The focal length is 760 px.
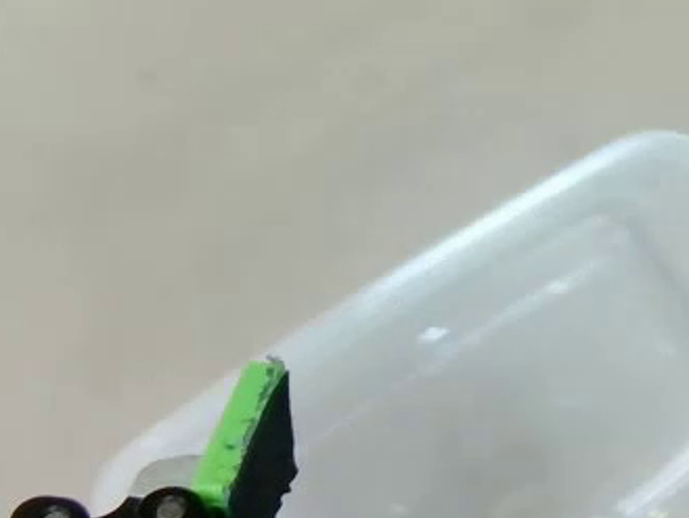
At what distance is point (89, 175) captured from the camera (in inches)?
17.76

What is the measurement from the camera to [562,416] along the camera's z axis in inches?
15.85

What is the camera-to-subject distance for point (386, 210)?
0.421 m

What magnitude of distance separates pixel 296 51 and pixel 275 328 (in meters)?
0.160

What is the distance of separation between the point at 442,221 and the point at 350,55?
0.110 meters

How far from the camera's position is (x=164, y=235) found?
441 millimetres

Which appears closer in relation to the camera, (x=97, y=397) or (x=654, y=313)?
(x=654, y=313)

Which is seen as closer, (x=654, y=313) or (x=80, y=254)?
(x=654, y=313)

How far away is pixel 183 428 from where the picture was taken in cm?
43.6

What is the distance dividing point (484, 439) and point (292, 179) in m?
0.181

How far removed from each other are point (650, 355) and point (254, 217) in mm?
236

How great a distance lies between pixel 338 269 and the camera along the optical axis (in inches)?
16.70

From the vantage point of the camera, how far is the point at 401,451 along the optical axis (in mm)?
415

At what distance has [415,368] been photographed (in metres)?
0.415

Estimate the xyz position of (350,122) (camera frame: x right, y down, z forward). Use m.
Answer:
(0.003, -0.077, 0.426)

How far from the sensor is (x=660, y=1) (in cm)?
40.1

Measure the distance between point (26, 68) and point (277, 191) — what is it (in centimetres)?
19.6

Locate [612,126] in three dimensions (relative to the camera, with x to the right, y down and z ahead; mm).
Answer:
(150, -74, 403)

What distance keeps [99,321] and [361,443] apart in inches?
6.75

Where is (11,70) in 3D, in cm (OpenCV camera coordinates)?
(-22.6, -12.0, 46.5)
